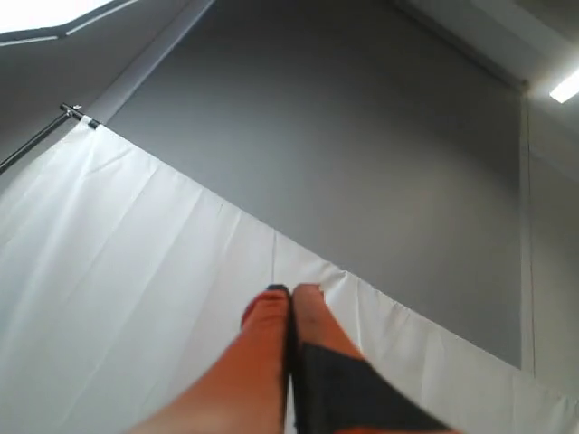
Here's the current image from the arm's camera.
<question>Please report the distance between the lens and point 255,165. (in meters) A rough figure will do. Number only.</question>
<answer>1.07</answer>
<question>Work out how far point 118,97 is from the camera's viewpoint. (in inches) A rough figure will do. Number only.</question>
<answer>40</answer>
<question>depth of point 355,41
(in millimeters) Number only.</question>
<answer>1523</answer>
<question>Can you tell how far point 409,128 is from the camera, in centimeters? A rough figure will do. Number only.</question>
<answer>140</answer>
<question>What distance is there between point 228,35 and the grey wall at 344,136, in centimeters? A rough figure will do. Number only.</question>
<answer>44</answer>
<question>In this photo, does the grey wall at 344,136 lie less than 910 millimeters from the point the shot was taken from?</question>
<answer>No.</answer>
